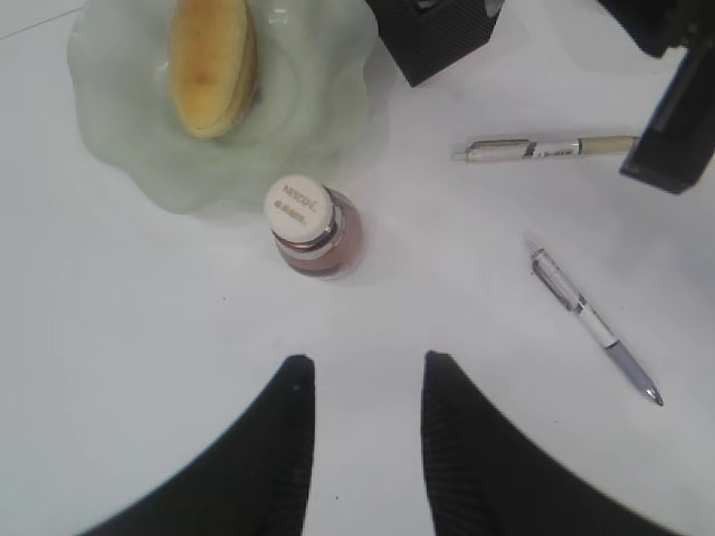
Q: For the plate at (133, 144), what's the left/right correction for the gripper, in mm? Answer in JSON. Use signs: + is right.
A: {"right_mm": -167}
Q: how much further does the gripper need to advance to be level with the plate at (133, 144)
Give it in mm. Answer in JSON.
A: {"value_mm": 299}
